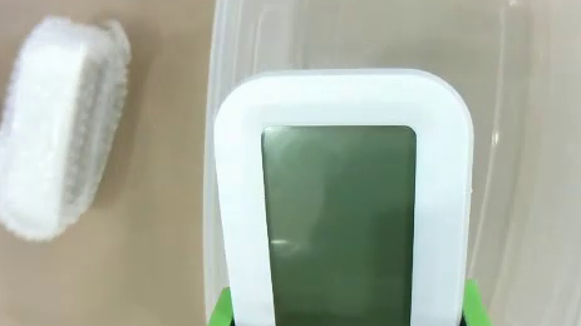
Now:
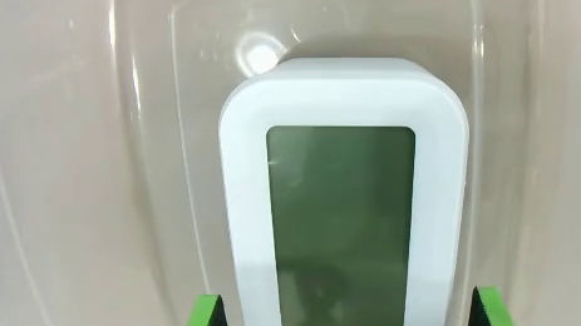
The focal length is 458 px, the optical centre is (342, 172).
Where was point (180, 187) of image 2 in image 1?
hidden
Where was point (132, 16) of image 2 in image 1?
out of view
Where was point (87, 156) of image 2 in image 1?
[275, 66]
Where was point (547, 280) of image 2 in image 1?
[538, 186]
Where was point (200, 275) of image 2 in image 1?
hidden
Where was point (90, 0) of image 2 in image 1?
out of view
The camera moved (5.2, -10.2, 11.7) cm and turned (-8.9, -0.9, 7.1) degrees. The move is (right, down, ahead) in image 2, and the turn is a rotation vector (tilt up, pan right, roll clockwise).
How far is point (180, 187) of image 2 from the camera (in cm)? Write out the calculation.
Same point in image 1: hidden, so can't triangulate
Depth ≈ 18.5 cm
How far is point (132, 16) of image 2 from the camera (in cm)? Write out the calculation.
Same point in image 1: out of view, so can't triangulate
Depth ≈ 15.9 cm
